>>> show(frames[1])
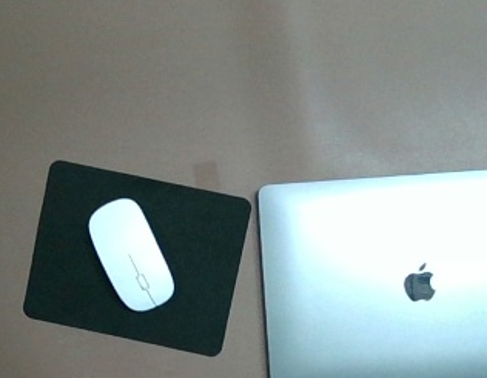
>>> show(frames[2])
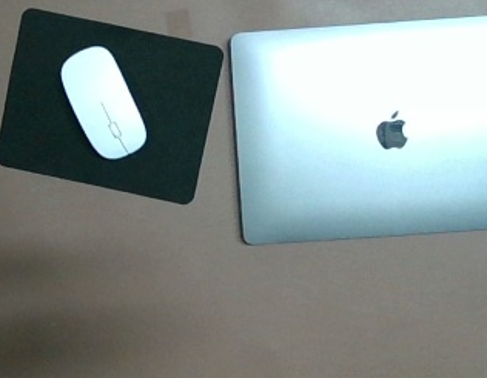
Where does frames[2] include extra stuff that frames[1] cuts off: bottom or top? bottom
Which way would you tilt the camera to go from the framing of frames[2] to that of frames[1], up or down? up
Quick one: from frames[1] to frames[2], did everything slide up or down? up
